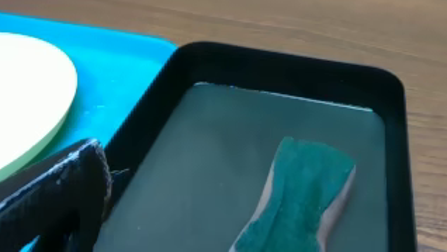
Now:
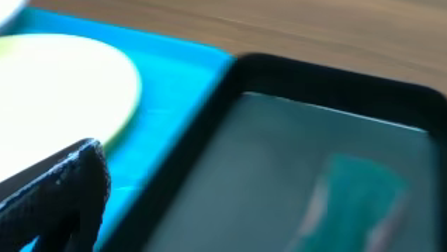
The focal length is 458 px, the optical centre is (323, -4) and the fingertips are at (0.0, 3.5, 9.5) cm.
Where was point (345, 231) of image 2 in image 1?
[297, 211]
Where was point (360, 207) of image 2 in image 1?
[311, 189]
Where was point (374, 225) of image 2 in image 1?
[326, 206]
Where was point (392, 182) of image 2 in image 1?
[343, 163]
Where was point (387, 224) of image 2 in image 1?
[338, 203]
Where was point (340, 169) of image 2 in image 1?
[291, 153]
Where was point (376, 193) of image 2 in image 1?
[326, 175]
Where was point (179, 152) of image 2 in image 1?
[122, 147]
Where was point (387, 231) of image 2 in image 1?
[338, 209]
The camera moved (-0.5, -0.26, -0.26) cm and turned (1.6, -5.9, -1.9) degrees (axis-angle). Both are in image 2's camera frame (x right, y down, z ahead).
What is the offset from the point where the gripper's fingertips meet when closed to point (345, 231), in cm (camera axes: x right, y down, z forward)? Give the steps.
Same point in image 1: (297, 211)
Lens distortion: small
Corrected for the turn = (297, 211) rotated by (-1.6, 5.9, 1.9) degrees = (337, 226)
Shift in x = 337 - 345 = -8 px, too small to triangulate
Estimated depth: about 26.1 cm
Right of the camera = (x - centre x) * depth / focal length = (345 - 323) * 26.1 / 458 = 1.3 cm
Down from the camera = (y - centre y) * depth / focal length = (231 - (-4)) * 26.1 / 458 = 13.4 cm
From the fingertips = (right, down, depth) - fingertips = (1.3, 13.4, 26.1) - (0.0, 3.5, 9.5) = (1.3, 9.9, 16.6) cm
Is that point where the fingertips would close? no
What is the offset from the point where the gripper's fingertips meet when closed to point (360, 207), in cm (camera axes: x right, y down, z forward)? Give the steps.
Same point in image 1: (311, 189)
Lens distortion: small
Corrected for the turn = (311, 189) rotated by (-1.6, 5.9, 1.9) degrees = (352, 205)
Shift in x = 352 - 360 = -8 px, too small to triangulate
Estimated depth: about 27.7 cm
Right of the camera = (x - centre x) * depth / focal length = (360 - 323) * 27.7 / 458 = 2.2 cm
Down from the camera = (y - centre y) * depth / focal length = (207 - (-4)) * 27.7 / 458 = 12.8 cm
From the fingertips = (right, down, depth) - fingertips = (2.2, 12.8, 27.7) - (0.0, 3.5, 9.5) = (2.2, 9.3, 18.2) cm
Is that point where the fingertips would close? no
